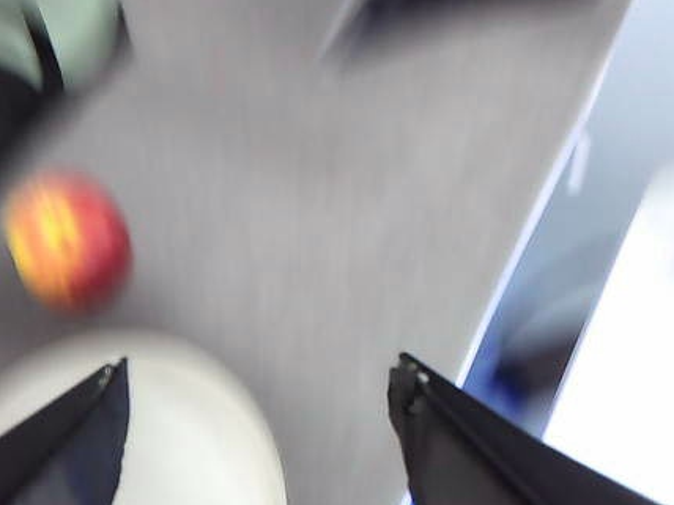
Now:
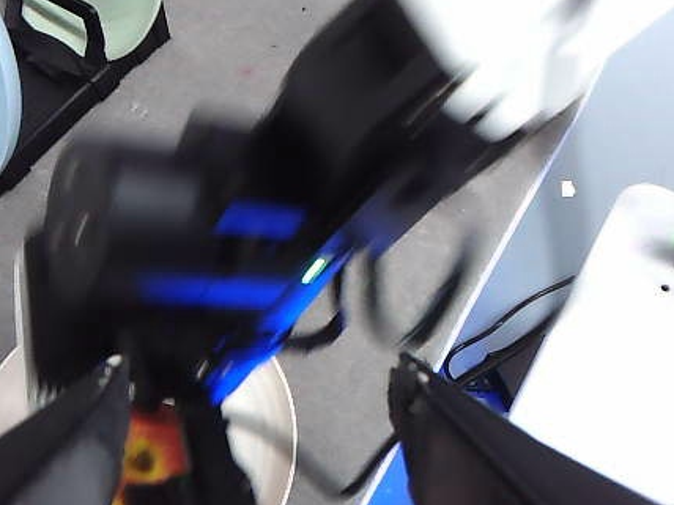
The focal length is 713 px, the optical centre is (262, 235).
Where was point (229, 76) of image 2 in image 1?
[202, 96]
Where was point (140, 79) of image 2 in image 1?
[107, 111]
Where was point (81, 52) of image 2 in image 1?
[37, 87]
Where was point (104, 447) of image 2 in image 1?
on the gripper
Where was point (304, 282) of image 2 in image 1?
moved
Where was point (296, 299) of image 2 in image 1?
moved
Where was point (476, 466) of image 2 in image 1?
on the gripper
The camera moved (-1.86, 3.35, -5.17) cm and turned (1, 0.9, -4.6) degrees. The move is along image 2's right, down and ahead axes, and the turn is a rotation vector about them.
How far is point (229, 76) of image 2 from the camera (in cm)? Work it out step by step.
Same point in image 1: (202, 96)
Lens distortion: small
With the camera's turn undone = (202, 96) rotated by (-1, -0.9, 4.6) degrees = (202, 104)
Shift in y = 104 − 76 = 28 px
Pixels from centre = 104 − 235 = -131 px
Depth = (focal length × move down − pixels from centre × move ahead) ÷ shift = (713 × 3.35 − (-131) × (-5.17)) ÷ 28 = (2388.55 − 677.27) ÷ 28 = 1711.28 ÷ 28 = 61.1 cm
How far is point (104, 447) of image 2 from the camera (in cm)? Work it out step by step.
Same point in image 1: it moves with the camera, so can't triangulate
Depth ≈ 11.3 cm
